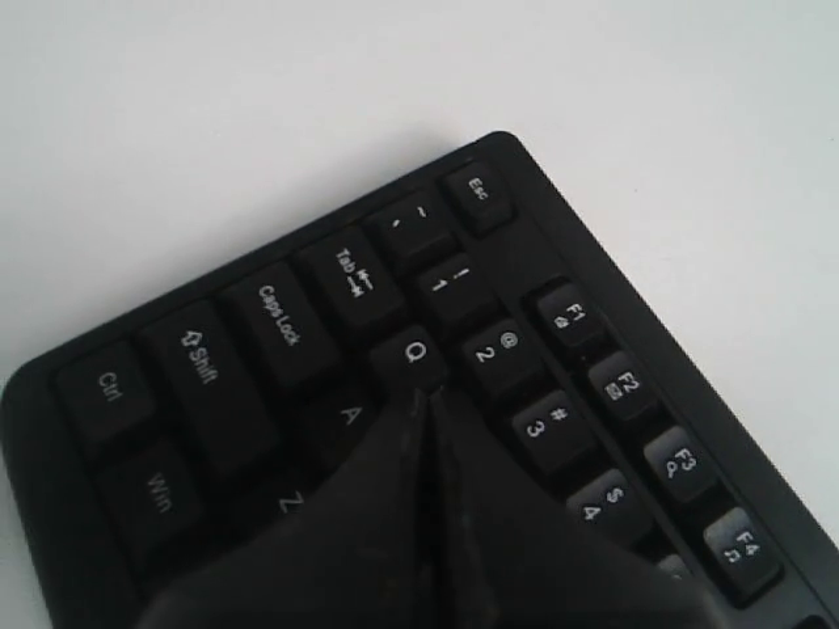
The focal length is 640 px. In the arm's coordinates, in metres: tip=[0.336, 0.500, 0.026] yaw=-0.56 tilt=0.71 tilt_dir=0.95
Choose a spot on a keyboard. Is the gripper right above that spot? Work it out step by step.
Keyboard: at (261, 328)
Spot straight below the gripper: (413, 481)
Gap right in the picture ≈ -0.035 m
Gap up in the picture ≈ 0.031 m
Picture right, in the arm's axes = (cos(yaw), sin(yaw)) = (cos(-0.56), sin(-0.56)) = (0.847, -0.531)
Picture up, in the arm's axes = (-sin(yaw), cos(yaw)) = (0.531, 0.847)
Move = gap right * picture right + gap up * picture up = -0.035 * (0.847, -0.531) + 0.031 * (0.531, 0.847) = (-0.013, 0.045) m
Goal = tip + move = (0.336, 0.500) + (-0.013, 0.045) = (0.323, 0.545) m
Distance to move = sqrt((-0.013)^2 + 0.045^2) = 0.047 m
Lined up (within 0.02 m)? 0.047 >= 0.02, so no
